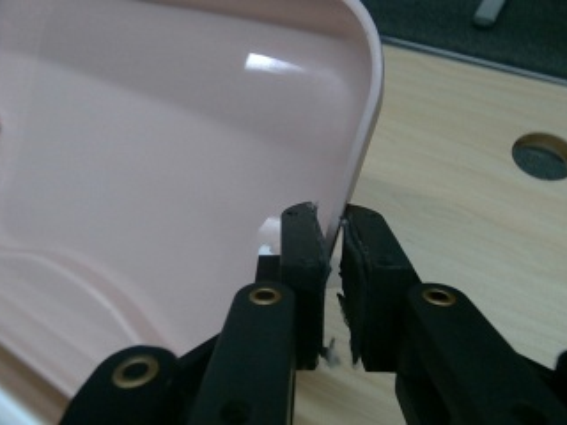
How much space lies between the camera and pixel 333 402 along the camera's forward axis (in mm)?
246

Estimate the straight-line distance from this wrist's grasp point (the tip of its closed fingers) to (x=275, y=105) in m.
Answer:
0.08

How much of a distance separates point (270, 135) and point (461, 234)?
0.19m

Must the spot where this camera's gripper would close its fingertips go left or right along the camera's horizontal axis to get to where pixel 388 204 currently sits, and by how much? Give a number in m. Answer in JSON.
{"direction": "right", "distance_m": 0.074}

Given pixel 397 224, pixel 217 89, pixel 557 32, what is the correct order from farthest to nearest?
pixel 557 32 > pixel 397 224 > pixel 217 89

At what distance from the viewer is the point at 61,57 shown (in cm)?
21.7

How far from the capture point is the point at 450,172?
315mm

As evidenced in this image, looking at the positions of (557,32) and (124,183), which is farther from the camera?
(557,32)

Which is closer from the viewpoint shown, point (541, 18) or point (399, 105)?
point (399, 105)

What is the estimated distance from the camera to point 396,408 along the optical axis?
238mm

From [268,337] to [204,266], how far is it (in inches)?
4.95

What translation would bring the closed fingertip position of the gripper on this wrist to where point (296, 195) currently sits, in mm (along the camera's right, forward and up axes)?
(-6, 54, 16)

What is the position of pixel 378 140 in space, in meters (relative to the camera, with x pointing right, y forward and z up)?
(0.085, 0.342, 0.064)

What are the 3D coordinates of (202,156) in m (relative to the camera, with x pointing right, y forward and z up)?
(-0.039, 0.186, 0.027)

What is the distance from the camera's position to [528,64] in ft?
3.97

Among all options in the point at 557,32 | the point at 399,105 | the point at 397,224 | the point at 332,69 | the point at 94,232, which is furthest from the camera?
the point at 557,32

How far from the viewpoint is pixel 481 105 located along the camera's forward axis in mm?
344

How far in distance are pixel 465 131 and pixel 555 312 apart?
0.531 feet

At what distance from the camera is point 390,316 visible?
0.08 meters

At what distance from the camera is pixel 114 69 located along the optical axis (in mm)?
205

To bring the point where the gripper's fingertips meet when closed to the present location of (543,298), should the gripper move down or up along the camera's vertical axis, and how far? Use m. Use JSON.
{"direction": "down", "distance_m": 0.050}

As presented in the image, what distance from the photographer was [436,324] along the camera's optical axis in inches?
2.53

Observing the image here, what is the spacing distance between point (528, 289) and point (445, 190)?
94mm

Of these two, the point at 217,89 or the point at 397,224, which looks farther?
the point at 397,224

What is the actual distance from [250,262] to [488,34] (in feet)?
4.87

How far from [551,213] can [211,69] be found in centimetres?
26.7

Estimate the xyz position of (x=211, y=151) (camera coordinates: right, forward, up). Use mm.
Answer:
(-34, 184, 29)
